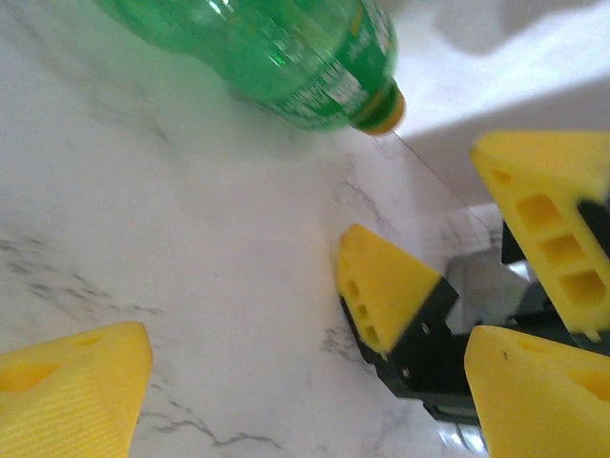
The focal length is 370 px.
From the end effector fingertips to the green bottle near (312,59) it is 3.6 inches.
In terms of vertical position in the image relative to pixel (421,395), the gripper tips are further up.
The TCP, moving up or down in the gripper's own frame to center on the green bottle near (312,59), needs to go 2.4 inches up.
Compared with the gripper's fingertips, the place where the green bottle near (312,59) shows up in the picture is higher.
